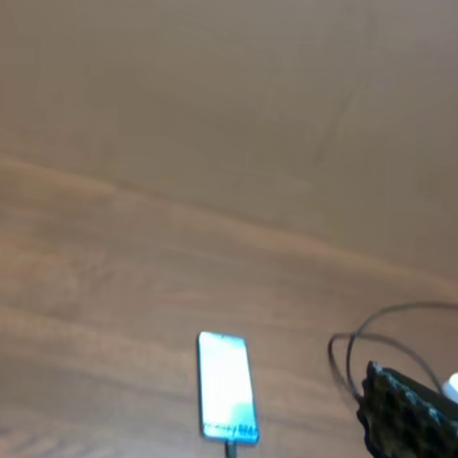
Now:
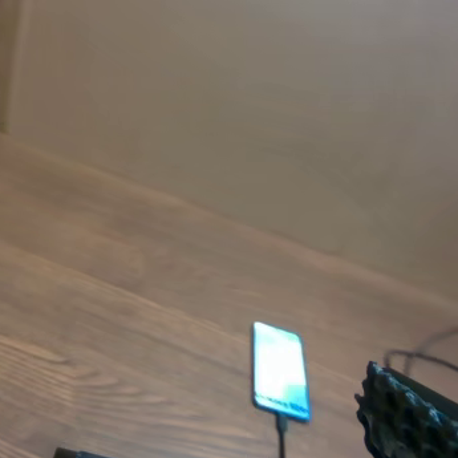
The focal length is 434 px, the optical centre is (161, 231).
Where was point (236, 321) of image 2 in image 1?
[181, 335]
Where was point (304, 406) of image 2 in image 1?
[252, 426]
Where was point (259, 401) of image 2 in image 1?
[207, 432]
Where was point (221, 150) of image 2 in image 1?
[151, 130]
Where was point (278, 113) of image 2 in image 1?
[210, 87]
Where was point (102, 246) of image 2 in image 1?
[29, 265]
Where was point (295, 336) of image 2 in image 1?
[240, 341]
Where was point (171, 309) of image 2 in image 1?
[111, 335]
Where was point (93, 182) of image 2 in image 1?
[13, 178]
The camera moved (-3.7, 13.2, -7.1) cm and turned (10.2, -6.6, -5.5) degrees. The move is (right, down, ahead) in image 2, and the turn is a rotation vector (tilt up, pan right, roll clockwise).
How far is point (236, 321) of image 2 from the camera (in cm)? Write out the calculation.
Match in image 1: (181, 335)
Lens distortion: small
With the camera's turn undone = (181, 335) rotated by (-10.2, 6.6, 5.5) degrees = (220, 427)
Disparity in y = 427 − 321 = 106 px
Pixels from centre = 427 − 231 = 196 px
Depth = (focal length × move down − pixels from centre × move ahead) / disparity = (434 × 13.2 − 196 × (-7.1)) / 106 = (5728.8 − (-1391.6)) / 106 = 7120.4 / 106 = 67.2 cm
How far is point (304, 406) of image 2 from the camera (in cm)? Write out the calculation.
Match in image 1: (252, 426)
Lens distortion: small
With the camera's turn undone = (252, 426) rotated by (-10.2, 6.6, 5.5) degrees = (293, 548)
Disparity in y = 548 − 406 = 142 px
Pixels from centre = 548 − 231 = 317 px
Depth = (focal length × move down − pixels from centre × move ahead) / disparity = (434 × 13.2 − 317 × (-7.1)) / 142 = (5728.8 − (-2250.7)) / 142 = 7979.5 / 142 = 56.2 cm
